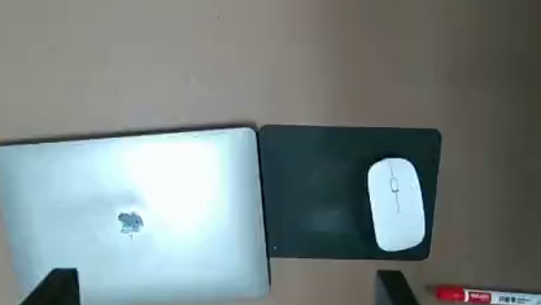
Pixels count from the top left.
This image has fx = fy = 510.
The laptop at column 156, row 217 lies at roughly 58.9 centimetres from the camera.
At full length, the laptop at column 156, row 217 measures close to 30.6 centimetres.
